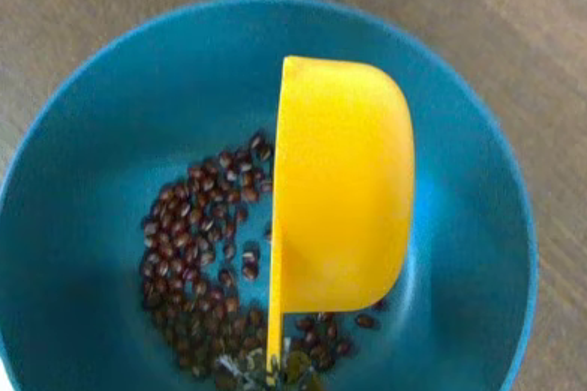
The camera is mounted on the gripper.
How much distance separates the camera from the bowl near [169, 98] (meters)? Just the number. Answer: 0.193
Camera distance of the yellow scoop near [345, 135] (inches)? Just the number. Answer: 4.2
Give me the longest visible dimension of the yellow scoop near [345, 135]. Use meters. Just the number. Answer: 0.059
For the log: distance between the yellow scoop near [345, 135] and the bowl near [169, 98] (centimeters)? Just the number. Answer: 10.7
